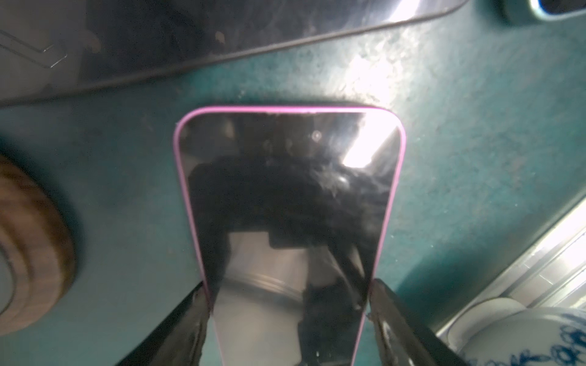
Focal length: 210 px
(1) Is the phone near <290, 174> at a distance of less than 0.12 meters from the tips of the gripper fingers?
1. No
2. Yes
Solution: 2.
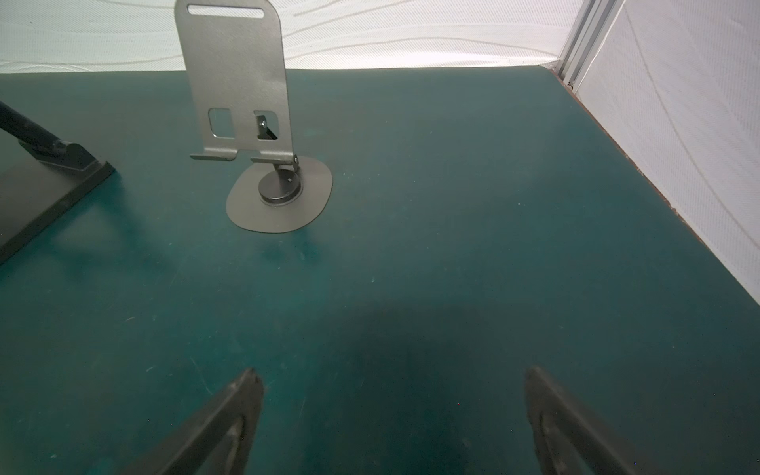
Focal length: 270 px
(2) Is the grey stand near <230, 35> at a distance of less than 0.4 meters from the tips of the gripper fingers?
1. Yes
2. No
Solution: 1.
